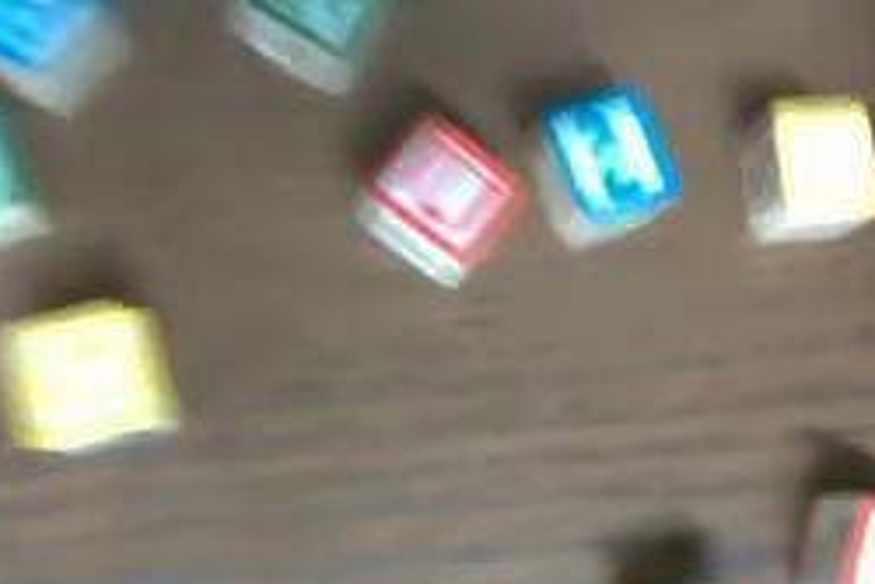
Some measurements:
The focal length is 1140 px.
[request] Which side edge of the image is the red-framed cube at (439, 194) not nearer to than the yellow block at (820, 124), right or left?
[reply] Right
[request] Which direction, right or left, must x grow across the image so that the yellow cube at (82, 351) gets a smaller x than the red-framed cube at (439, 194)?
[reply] Right
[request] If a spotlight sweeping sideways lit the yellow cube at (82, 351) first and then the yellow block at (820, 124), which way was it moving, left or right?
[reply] Right
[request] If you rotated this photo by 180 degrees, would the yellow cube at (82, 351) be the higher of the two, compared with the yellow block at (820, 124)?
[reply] Yes
